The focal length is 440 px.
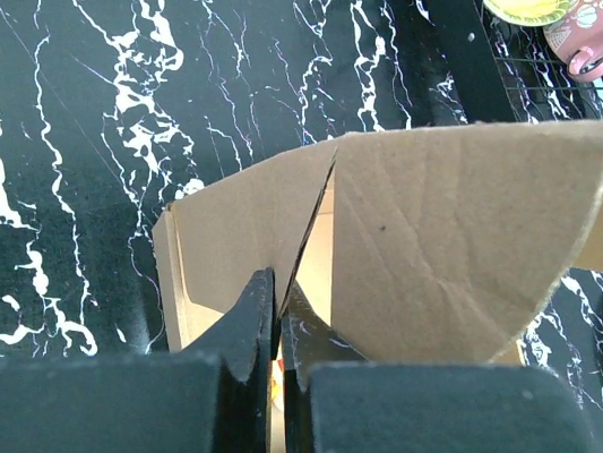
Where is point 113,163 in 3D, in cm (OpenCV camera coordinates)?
(-13.5, -4.5, 31.1)

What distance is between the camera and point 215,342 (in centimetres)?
8.6

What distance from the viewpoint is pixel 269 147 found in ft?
1.214

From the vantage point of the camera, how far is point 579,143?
2.68 inches

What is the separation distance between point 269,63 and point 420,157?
32.9 cm

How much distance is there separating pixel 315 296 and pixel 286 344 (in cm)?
25.3

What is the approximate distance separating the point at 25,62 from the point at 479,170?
332 millimetres

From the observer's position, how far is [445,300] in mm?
88

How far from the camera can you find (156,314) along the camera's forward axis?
0.989ft

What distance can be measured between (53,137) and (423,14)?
404 millimetres

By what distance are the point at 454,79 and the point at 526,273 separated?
43.3 centimetres

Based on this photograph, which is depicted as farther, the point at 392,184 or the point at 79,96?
the point at 79,96

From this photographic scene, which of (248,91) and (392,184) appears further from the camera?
(248,91)

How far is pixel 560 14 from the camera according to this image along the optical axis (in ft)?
1.688

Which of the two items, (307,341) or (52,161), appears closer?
(307,341)

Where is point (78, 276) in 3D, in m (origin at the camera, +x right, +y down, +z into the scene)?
(-0.147, 0.033, 0.285)

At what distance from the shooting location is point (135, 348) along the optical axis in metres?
0.291

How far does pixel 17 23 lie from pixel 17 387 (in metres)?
0.362

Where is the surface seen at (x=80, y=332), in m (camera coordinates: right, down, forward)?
(-0.143, 0.068, 0.279)

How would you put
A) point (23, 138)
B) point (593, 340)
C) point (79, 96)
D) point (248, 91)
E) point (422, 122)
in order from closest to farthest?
point (23, 138)
point (79, 96)
point (248, 91)
point (422, 122)
point (593, 340)

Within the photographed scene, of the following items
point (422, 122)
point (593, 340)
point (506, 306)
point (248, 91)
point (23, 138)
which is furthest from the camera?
point (593, 340)

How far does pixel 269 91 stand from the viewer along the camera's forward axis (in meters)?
0.382

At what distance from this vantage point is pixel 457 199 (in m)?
0.085
